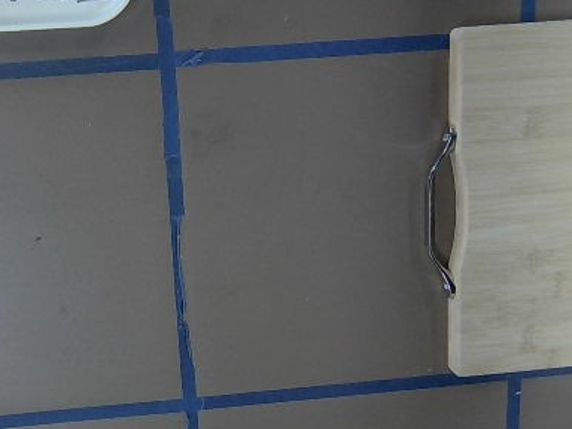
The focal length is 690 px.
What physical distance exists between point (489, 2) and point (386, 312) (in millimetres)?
216

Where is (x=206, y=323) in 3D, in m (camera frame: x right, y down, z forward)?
(-0.055, 0.076, 0.475)

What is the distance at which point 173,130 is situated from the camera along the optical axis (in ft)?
1.457

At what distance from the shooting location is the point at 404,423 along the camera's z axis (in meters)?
0.515

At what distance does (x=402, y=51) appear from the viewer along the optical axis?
1.506 feet

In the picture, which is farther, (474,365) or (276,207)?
(474,365)

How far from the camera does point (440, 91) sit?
46.9 cm

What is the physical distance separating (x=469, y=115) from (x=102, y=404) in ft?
1.032

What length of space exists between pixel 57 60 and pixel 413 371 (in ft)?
1.066

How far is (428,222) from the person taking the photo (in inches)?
19.02

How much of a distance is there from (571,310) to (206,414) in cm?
26.4

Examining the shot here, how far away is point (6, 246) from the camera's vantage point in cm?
43.9

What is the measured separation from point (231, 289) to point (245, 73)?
0.145 metres

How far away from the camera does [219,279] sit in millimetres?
470

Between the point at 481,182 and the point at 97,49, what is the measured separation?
0.262 metres

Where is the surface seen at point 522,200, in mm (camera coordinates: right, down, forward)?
(155, -9, 477)

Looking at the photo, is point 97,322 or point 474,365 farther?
point 474,365

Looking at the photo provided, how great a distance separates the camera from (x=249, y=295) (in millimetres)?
475

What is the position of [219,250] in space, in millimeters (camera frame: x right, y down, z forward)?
(-45, 25, 466)

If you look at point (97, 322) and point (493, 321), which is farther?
point (493, 321)

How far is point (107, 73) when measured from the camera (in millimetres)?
430
